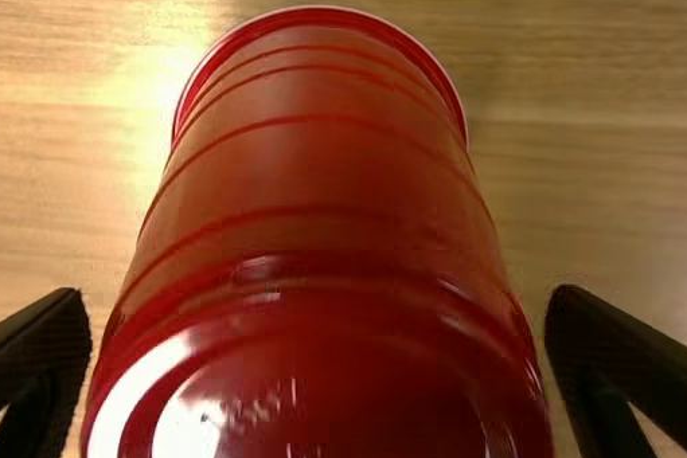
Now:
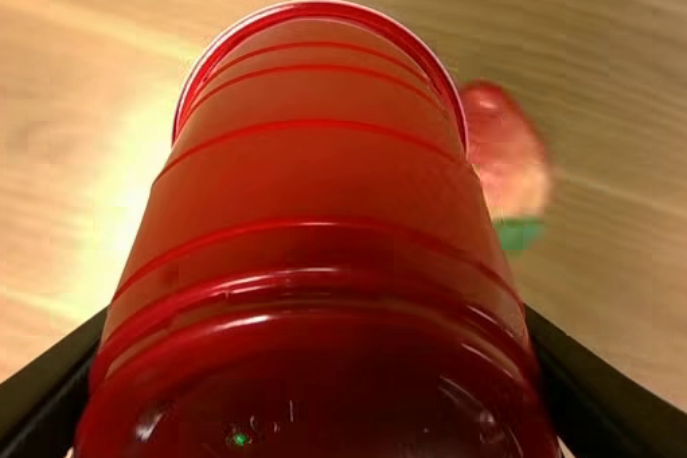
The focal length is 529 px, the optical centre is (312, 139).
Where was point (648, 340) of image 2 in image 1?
out of view
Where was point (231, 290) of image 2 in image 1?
moved
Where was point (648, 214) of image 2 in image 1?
[665, 139]
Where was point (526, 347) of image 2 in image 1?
on the gripper
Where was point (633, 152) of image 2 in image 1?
[622, 41]
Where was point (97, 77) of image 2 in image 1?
out of view
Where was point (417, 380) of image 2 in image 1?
on the gripper
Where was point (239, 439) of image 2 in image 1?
moved
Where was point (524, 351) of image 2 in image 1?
on the gripper
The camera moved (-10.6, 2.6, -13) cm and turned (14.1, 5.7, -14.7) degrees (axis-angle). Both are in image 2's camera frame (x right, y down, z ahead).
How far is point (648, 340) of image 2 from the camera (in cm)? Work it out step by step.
Same point in image 1: out of view, so can't triangulate
Depth ~ 31.1 cm
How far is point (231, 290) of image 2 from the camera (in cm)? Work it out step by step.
Same point in image 1: it moved, so can't triangulate
Depth ~ 6.2 cm
